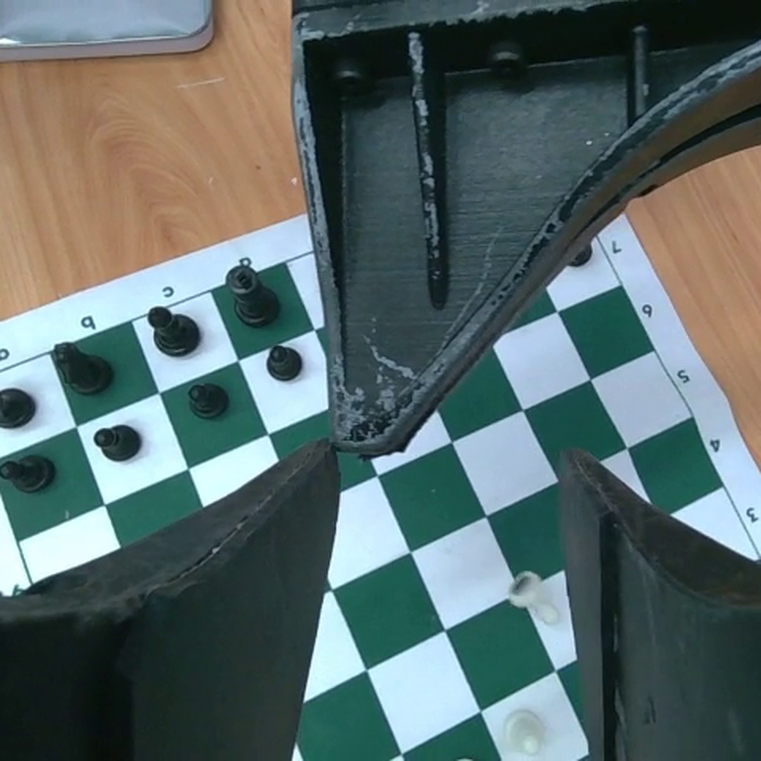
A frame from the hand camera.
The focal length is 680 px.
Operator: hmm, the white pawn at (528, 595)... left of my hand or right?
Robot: Going by the photo, right.
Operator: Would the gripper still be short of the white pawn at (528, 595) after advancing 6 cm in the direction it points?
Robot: Nope.
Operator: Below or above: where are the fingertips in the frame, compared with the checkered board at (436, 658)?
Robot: The fingertips appear above the checkered board at (436, 658) in the frame.
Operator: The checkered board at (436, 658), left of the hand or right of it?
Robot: Left, no doubt.
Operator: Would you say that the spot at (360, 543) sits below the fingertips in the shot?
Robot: Yep.
